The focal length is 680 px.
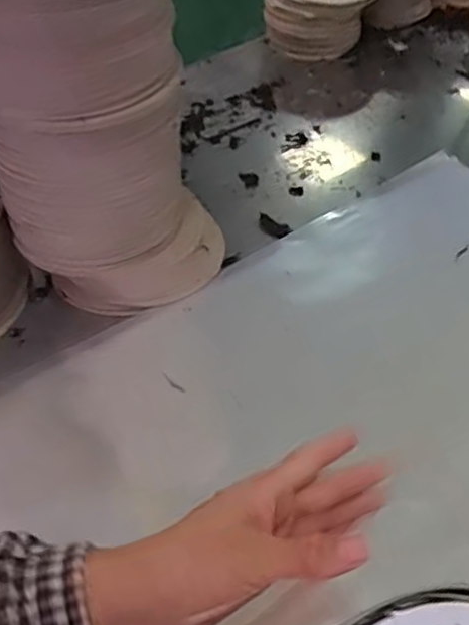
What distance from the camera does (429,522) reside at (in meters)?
0.48

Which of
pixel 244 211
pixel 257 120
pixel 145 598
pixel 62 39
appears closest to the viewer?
pixel 145 598

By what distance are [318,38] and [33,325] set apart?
1.899ft

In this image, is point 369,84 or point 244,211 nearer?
point 244,211

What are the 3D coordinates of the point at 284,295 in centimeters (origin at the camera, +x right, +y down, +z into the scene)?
(5.0, -1.7, 66.5)

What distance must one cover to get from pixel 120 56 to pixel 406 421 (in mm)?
360

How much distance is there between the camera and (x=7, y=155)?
1.730 feet

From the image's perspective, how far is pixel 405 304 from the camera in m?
0.65

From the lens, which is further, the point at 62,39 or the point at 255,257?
the point at 255,257

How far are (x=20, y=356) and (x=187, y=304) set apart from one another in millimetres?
159

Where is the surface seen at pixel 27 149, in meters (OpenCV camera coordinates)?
(-0.151, -0.121, 0.512)

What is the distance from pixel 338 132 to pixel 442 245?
26.2 centimetres

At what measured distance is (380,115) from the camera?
0.91 m

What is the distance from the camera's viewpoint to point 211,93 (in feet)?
3.12

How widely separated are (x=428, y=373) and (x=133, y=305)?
28.1 centimetres

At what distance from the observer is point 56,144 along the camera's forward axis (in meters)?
0.50

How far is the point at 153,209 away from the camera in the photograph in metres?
0.59

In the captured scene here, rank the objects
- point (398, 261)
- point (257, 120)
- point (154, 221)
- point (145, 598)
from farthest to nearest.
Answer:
point (257, 120), point (398, 261), point (154, 221), point (145, 598)

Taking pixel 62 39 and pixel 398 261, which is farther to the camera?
pixel 398 261

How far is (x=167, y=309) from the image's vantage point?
649 millimetres

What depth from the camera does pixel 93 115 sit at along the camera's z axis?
48.7 cm

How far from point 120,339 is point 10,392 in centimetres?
10.3

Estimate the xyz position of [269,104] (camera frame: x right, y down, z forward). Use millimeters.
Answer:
(47, -276, 891)
